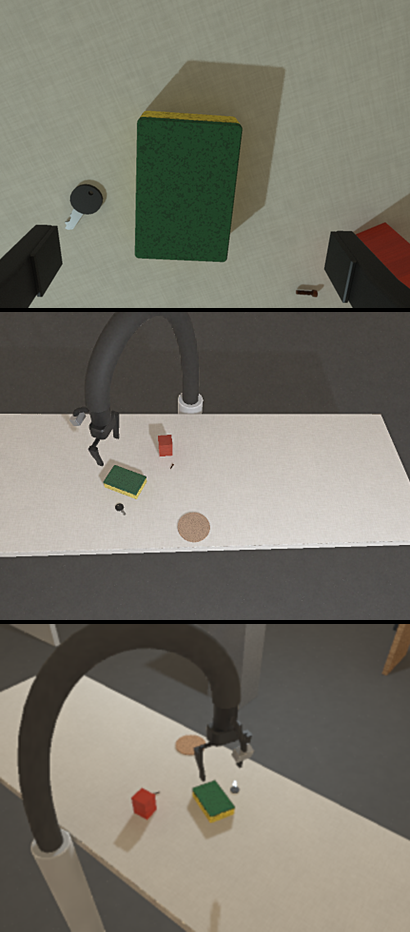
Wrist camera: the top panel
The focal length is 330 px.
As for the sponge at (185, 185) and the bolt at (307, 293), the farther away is the bolt.
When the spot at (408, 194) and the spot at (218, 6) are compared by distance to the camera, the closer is the spot at (218, 6).
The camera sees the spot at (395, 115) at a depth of 258 mm.
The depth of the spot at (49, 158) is 253 mm.
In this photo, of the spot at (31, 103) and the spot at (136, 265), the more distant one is the spot at (136, 265).
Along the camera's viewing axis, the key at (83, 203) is 263 mm out.
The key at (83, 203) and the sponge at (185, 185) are 91 mm apart.
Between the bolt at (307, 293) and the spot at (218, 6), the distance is 253 mm.
